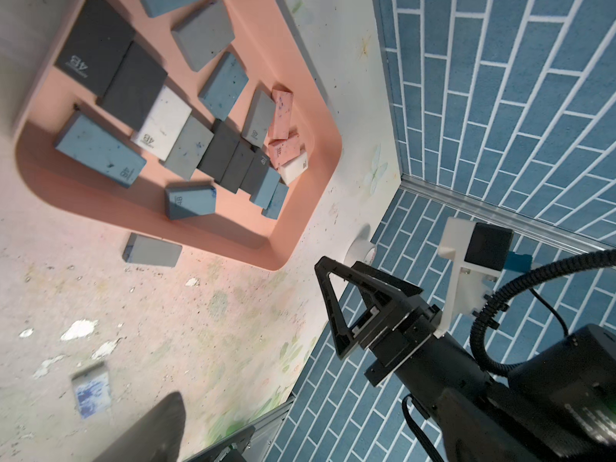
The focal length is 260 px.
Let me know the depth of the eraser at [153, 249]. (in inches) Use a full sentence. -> The camera sees the eraser at [153, 249] at a depth of 9.2 in.
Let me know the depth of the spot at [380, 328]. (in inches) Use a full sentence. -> The camera sees the spot at [380, 328] at a depth of 7.3 in.
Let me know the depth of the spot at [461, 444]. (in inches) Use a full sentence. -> The camera sees the spot at [461, 444] at a depth of 2.9 in.
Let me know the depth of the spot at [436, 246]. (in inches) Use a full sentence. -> The camera sees the spot at [436, 246] at a depth of 29.8 in.
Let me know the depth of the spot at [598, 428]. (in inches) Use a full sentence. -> The camera sees the spot at [598, 428] at a depth of 4.5 in.
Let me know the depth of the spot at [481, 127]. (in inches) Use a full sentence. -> The camera sees the spot at [481, 127] at a depth of 19.4 in.
